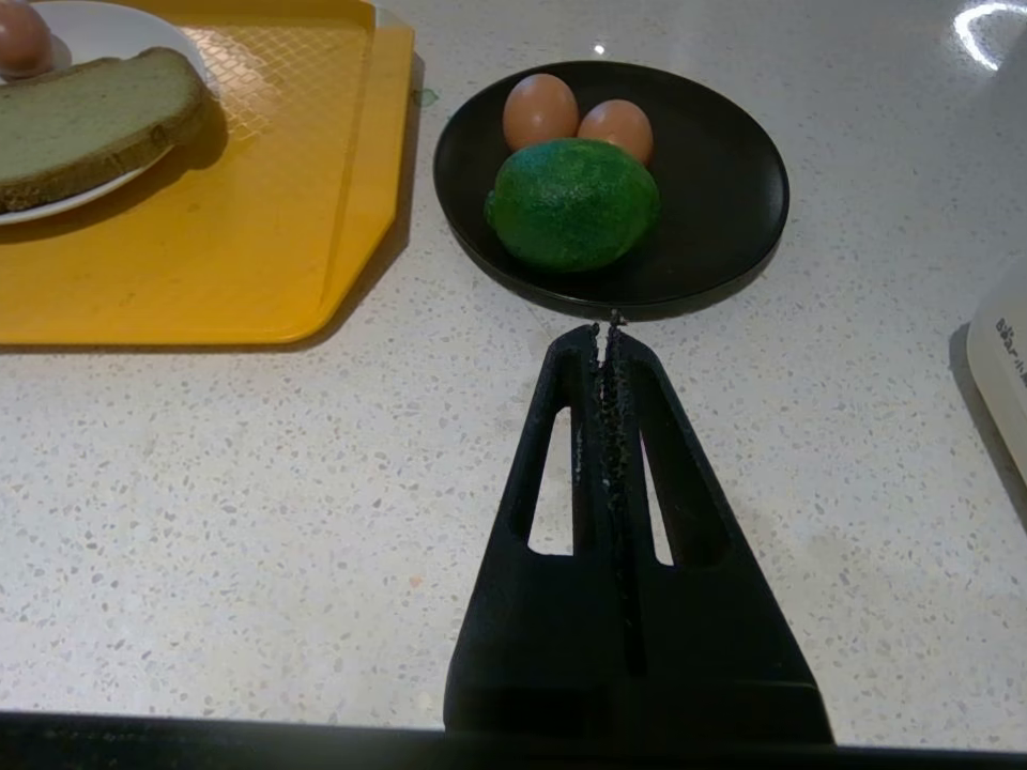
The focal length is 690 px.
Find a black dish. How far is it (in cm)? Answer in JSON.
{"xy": [721, 183], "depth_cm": 40.0}
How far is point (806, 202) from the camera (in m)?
0.407
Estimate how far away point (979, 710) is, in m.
0.268
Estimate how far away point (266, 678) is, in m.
0.260
